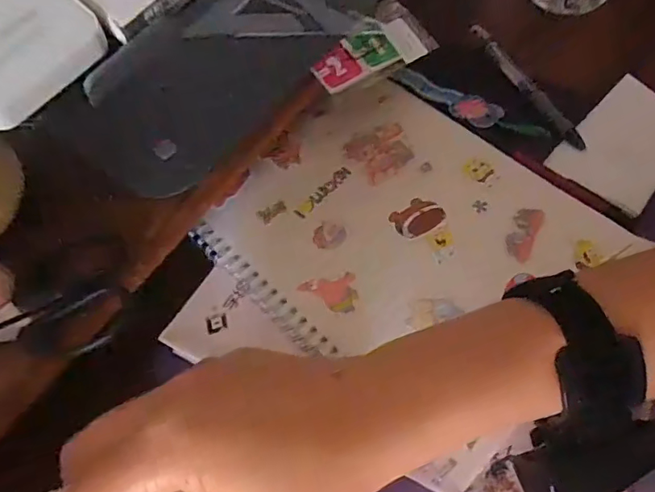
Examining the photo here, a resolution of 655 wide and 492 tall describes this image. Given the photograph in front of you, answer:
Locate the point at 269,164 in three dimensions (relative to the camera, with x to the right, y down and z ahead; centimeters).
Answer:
(-3.4, -5.2, 33.3)

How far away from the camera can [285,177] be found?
0.33 metres

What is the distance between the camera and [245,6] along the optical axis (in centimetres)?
34.6

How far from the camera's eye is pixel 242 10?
13.60 inches

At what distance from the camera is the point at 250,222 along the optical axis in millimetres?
319

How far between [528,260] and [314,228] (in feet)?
0.41

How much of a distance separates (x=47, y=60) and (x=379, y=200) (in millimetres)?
170

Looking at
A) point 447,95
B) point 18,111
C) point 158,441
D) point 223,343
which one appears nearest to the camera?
point 158,441

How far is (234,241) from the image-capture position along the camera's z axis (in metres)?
0.32

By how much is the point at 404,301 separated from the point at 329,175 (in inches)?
3.85

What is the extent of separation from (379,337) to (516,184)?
12.8 cm

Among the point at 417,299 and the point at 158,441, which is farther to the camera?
the point at 417,299

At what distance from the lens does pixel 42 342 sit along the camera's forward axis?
271mm

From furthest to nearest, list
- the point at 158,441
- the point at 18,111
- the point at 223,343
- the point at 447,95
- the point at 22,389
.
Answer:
the point at 447,95 > the point at 223,343 > the point at 22,389 > the point at 18,111 > the point at 158,441

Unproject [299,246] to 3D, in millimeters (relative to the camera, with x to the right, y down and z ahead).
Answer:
(-15, 0, 304)

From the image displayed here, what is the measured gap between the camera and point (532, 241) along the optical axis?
27.5cm

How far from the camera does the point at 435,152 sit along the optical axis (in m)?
0.32

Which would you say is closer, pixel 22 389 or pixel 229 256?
pixel 22 389

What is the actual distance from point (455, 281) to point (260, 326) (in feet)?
0.38

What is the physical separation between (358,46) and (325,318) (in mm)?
168

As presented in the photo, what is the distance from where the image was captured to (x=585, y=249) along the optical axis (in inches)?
10.55

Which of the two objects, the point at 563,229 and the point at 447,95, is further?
the point at 447,95

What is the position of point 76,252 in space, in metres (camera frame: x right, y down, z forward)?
(-0.129, 0.004, 0.295)
